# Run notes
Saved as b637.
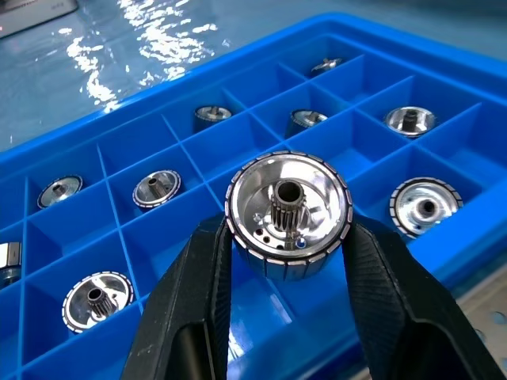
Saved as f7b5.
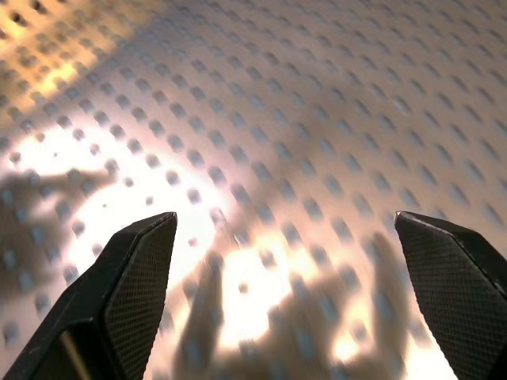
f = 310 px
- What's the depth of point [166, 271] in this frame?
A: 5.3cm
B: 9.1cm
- B
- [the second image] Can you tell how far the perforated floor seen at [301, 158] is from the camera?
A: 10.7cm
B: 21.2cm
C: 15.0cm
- C
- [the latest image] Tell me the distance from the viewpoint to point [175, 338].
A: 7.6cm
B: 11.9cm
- B
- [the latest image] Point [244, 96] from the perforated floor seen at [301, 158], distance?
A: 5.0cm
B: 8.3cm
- A
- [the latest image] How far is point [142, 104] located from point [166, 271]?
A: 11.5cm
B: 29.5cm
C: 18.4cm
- A
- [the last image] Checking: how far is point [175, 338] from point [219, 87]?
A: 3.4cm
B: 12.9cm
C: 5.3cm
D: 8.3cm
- B
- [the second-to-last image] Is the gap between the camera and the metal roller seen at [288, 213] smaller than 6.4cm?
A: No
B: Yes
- A
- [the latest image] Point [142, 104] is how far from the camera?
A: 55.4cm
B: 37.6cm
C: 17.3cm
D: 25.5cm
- C
